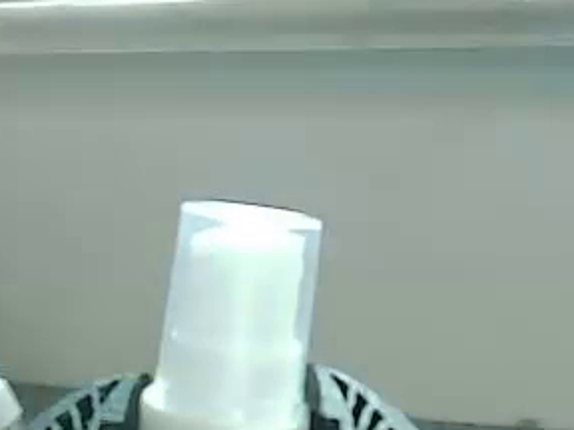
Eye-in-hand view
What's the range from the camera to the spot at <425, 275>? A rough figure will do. ~0.52 meters
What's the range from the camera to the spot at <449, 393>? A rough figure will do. ~0.55 meters
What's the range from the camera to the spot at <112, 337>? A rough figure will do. ~0.60 meters
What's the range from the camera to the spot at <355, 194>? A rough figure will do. ~0.51 meters
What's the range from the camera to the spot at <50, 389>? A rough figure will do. ~0.61 meters
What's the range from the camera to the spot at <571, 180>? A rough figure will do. ~0.48 meters
